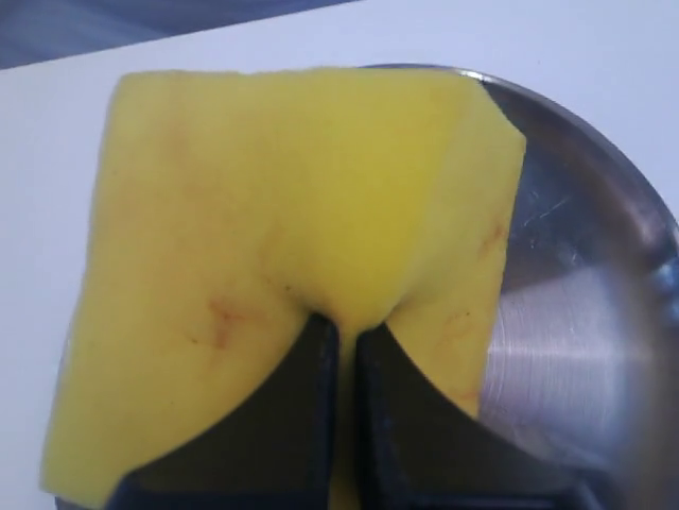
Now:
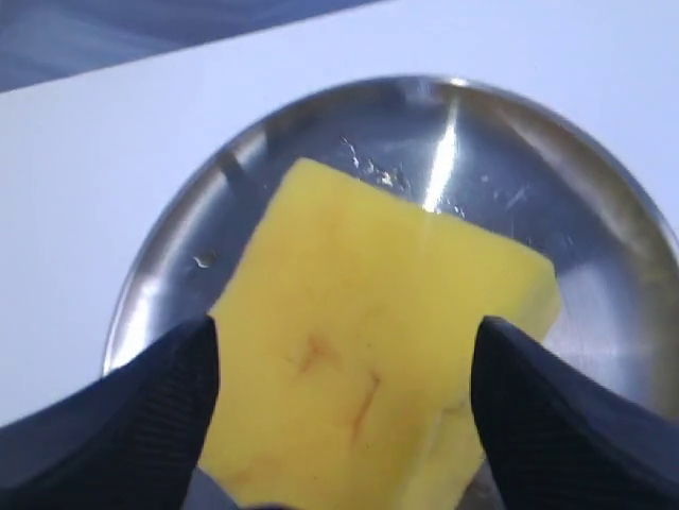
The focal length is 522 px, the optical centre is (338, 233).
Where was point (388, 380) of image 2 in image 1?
hidden
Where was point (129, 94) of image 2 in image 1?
[111, 64]
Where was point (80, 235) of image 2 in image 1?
[50, 209]
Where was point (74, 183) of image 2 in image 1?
[48, 154]
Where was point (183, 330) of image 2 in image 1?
on the gripper
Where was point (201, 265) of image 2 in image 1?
hidden
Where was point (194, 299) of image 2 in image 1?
hidden
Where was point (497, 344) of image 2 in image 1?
on the gripper
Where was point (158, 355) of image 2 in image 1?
on the gripper
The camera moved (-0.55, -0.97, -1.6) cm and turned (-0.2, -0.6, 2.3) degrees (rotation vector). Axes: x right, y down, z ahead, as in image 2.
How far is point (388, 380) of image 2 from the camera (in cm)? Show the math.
Same point in image 1: hidden, so can't triangulate
Depth ≈ 16.1 cm
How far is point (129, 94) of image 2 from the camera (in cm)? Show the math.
Same point in image 1: (111, 64)
Lens distortion: small
With the camera's turn undone = (111, 64) rotated by (0.2, 0.6, -2.3) degrees = (111, 72)
Shift in y = 72 - 94 = -22 px
Pixels from centre = 72 - 233 = -161 px
Depth = (focal length × move down - pixels from centre × move ahead) / shift = (522 × (-0.97) - (-161) × (-1.6)) / (-22) = (-506.34 - 257.6) / (-22) = -763.94 / (-22) = 34.7 cm
